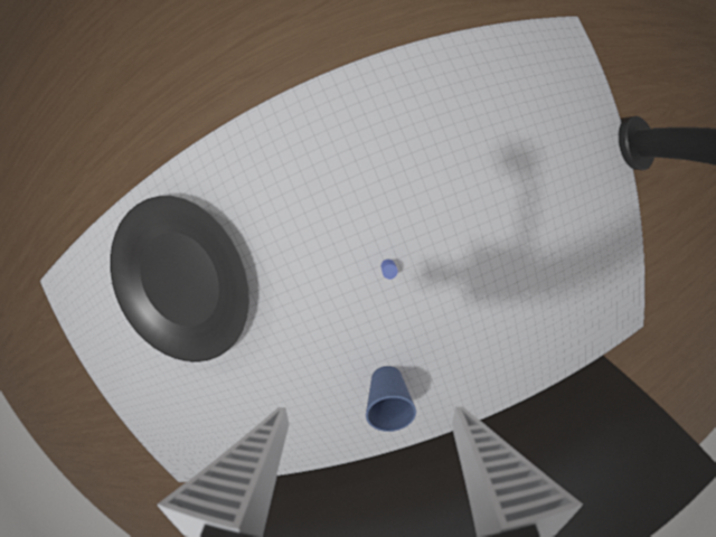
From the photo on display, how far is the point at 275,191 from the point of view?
359mm

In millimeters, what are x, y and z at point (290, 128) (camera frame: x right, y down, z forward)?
(-82, -170, 337)

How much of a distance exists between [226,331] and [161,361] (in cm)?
17.4

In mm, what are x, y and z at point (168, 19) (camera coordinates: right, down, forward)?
(-785, -1031, 785)

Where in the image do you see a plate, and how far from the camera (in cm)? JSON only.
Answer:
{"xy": [179, 279], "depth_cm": 38.7}

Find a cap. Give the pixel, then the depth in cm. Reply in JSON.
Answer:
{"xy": [388, 269], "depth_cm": 35.6}

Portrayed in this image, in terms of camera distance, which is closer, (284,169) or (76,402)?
(284,169)

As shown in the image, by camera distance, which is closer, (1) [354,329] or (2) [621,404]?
(1) [354,329]

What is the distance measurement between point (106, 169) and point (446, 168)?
138.0 cm

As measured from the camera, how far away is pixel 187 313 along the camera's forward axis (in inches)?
15.82

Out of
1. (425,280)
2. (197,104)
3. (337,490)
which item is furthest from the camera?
(197,104)

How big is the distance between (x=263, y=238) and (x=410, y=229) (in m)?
0.185

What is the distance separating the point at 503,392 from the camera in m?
0.443

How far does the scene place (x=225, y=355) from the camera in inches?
16.71

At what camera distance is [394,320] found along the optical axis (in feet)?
1.328

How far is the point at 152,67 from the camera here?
33.34 inches

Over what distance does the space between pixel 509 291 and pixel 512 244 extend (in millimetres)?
68

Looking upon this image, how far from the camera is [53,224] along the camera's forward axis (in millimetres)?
1018

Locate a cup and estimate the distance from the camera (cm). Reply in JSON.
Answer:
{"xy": [389, 408], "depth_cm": 39.7}

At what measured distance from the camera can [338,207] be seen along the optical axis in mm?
364
